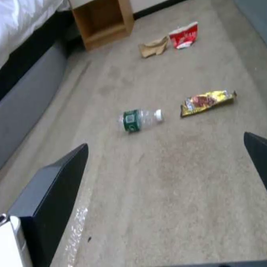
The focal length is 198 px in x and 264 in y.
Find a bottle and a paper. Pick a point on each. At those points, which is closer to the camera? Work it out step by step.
Bottle: at (141, 120), depth ≈ 76.4 cm
Paper: at (154, 46), depth ≈ 119.7 cm
Comparison: 76.4 < 119.7
Answer: bottle
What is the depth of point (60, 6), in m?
1.472
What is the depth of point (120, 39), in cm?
163.1
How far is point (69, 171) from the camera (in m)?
0.099
